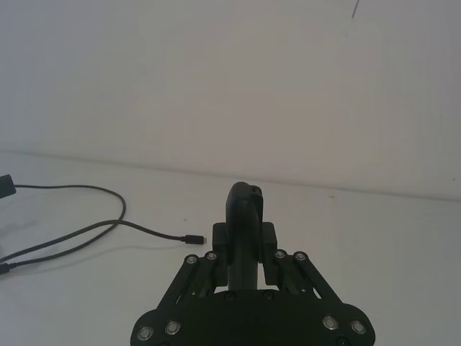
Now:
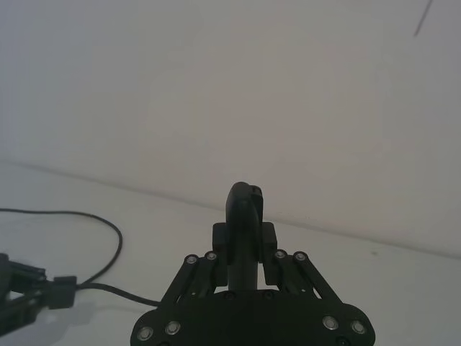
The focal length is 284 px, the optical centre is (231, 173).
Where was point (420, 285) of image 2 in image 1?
[372, 221]
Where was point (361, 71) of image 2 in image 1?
[319, 49]
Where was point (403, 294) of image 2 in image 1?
[359, 229]
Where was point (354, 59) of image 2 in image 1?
[313, 39]
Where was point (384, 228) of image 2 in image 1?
[346, 182]
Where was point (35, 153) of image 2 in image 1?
[30, 138]
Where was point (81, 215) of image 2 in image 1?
[84, 189]
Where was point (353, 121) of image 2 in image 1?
[315, 92]
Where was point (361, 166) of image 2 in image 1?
[325, 130]
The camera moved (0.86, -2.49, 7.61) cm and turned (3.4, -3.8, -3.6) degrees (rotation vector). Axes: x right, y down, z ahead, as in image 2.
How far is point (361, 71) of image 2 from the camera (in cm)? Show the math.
In image 1: (319, 49)
Lens distortion: small
Without the rotation = (319, 49) rotated by (-3.4, 3.8, 3.6) degrees = (345, 72)
Disparity in x = 345 - 361 = -16 px
Pixels from centre = 345 - 231 = 114 px
Depth = (focal length * move right - pixels from centre * move ahead) / disparity = (284 * 0.86 - 114 * 7.61) / (-16) = (244.24 - 867.54) / (-16) = -623.3 / (-16) = 39.0 cm
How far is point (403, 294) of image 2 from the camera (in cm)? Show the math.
In image 1: (359, 229)
Lens distortion: small
Without the rotation = (359, 229) rotated by (-3.4, 3.8, 3.6) degrees = (380, 258)
Disparity in y = 258 - 294 = -36 px
Pixels from centre = 258 - 173 = 85 px
Depth = (focal length * move down - pixels from centre * move ahead) / disparity = (284 * (-2.49) - 85 * 7.61) / (-36) = (-707.16 - 646.85) / (-36) = -1354.01 / (-36) = 37.6 cm
